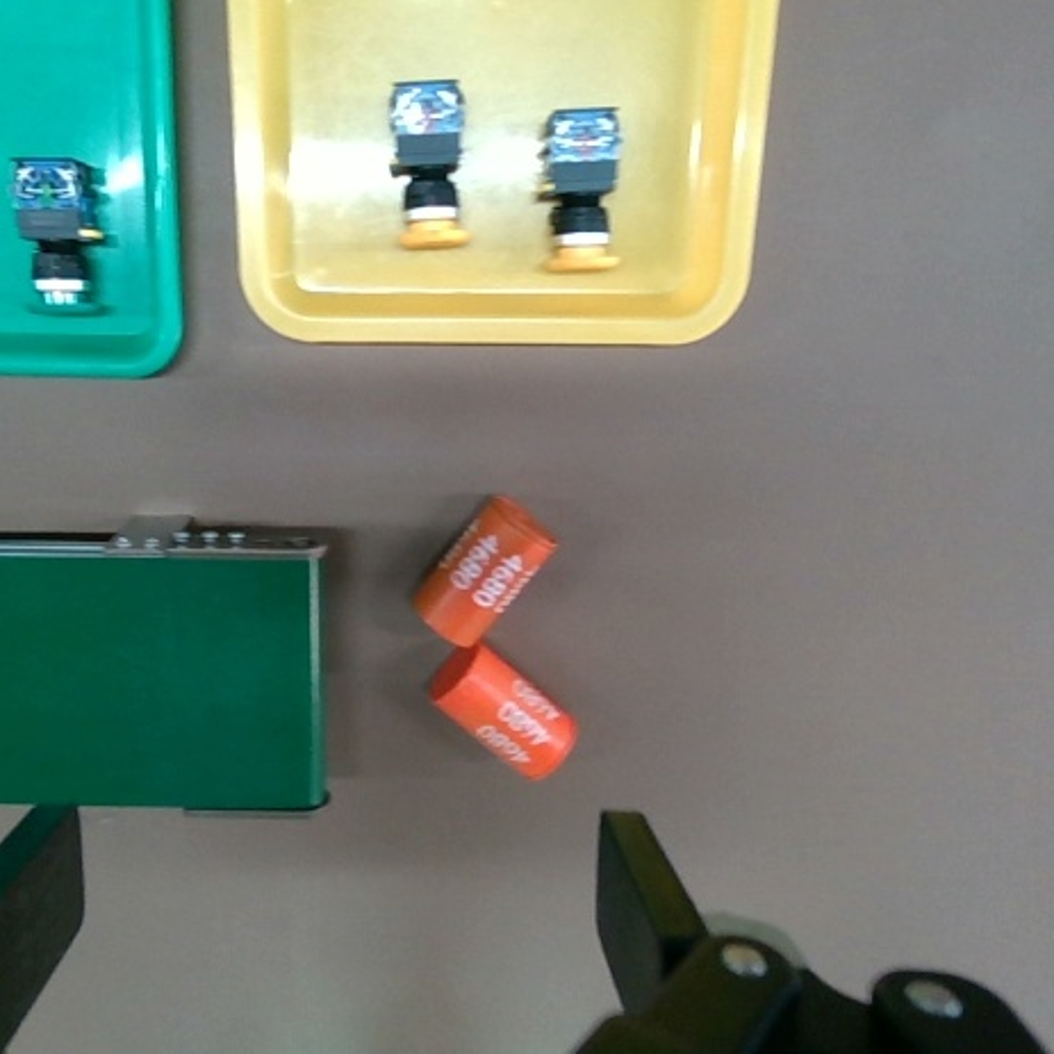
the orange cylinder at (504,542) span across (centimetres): 4.5
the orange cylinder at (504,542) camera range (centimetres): 49.3
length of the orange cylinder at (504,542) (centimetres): 8.7
